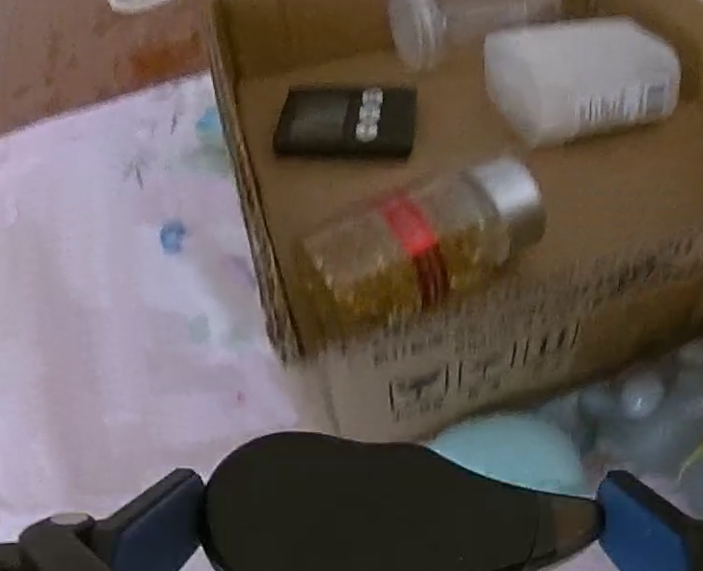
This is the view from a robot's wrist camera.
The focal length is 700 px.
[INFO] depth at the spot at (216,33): 32 cm
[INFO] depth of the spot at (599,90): 30 cm
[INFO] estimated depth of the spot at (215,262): 32 cm
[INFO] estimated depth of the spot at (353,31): 39 cm
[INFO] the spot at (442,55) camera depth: 36 cm
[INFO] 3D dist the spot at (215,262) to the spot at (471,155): 13 cm
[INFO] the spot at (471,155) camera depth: 33 cm
